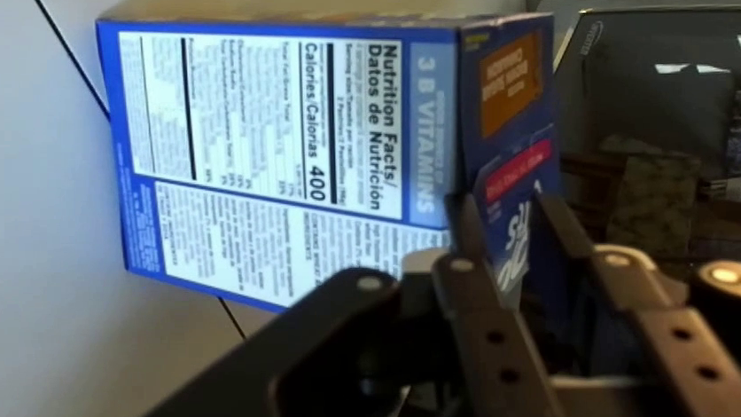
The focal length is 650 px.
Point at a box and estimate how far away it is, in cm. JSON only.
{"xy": [302, 126], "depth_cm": 19.1}
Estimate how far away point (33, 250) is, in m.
0.216
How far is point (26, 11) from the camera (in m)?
0.205
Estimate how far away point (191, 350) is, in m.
0.285
